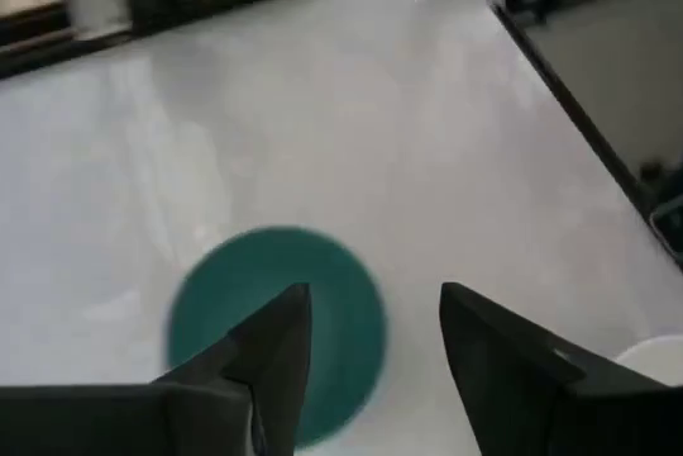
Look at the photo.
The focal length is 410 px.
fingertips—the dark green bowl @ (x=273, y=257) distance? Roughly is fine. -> The Euclidean distance from the gripper fingertips to the dark green bowl is 23 cm.
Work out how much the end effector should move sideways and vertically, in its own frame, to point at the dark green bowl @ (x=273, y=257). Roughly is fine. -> The sideways and vertical offset from the gripper's axis to the dark green bowl @ (x=273, y=257) is 6 cm left and 8 cm down.
